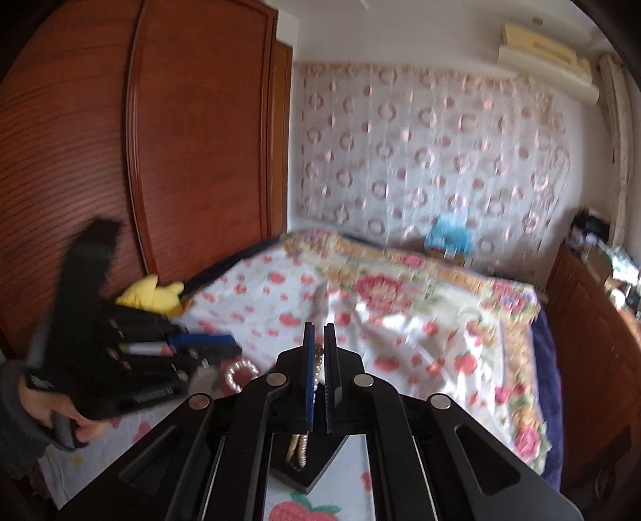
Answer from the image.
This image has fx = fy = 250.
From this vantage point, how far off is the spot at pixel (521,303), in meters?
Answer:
0.888 meters
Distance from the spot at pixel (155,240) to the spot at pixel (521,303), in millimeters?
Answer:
1624 millimeters
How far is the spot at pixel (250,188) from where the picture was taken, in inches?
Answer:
46.0 inches
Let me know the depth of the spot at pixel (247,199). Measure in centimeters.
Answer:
117.9 centimeters
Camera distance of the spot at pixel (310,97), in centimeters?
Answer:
177.9 centimeters
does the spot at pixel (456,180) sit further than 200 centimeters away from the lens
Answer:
nope
